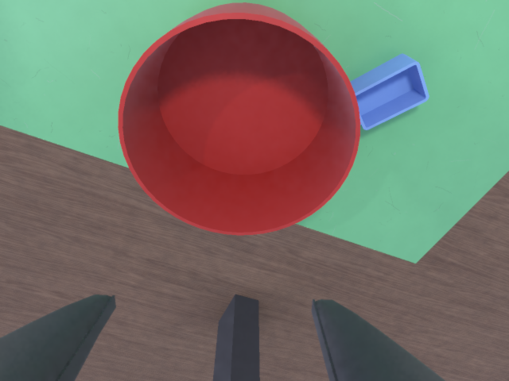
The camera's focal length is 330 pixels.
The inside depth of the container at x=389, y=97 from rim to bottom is 37 mm.
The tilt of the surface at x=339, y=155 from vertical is 1°.
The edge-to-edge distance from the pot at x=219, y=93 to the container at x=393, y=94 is 14 mm.
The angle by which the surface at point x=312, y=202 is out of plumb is 0°.
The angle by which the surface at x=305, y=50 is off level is 0°.
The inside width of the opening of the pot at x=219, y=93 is 226 mm.
